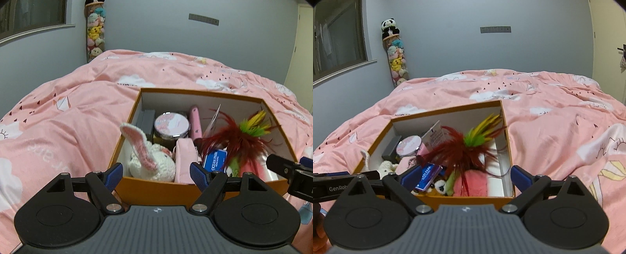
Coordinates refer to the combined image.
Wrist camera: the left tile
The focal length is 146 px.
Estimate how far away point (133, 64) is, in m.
0.53
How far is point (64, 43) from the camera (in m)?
1.26
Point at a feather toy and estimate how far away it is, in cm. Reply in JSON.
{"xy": [244, 134], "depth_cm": 24.8}
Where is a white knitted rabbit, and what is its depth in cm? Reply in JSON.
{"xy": [152, 162], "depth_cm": 18.1}
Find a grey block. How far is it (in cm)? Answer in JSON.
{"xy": [147, 121], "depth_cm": 29.0}
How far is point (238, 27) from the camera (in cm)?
146.1
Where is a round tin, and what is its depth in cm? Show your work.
Position in the image: (171, 124)
Opposite edges: (153, 126), (189, 126)
Size in the image = 189 - 153 = 36 px
Physical size ≈ 6.9 cm
Depth = focal length * physical size / size in the image = 146 * 6.9 / 36 = 28.0 cm
